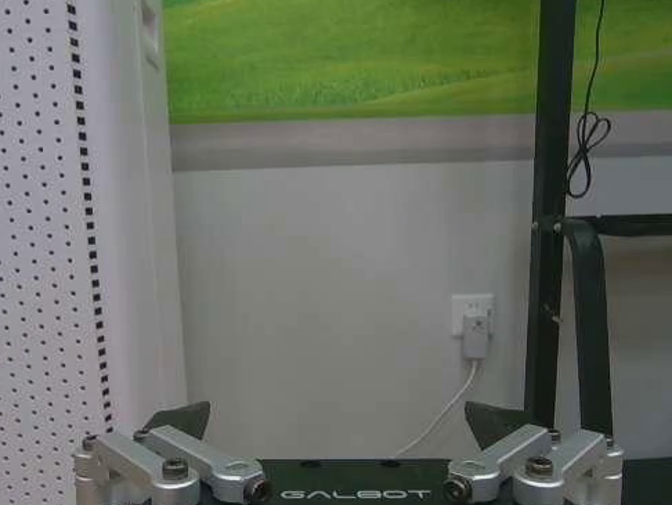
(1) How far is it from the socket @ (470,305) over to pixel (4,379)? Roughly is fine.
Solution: 83 centimeters
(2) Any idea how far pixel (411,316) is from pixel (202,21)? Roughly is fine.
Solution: 68 centimeters
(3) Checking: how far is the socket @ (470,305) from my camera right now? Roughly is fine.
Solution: 109 centimeters
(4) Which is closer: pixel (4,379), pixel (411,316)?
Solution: pixel (4,379)
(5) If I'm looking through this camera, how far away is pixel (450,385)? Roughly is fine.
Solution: 111 centimeters
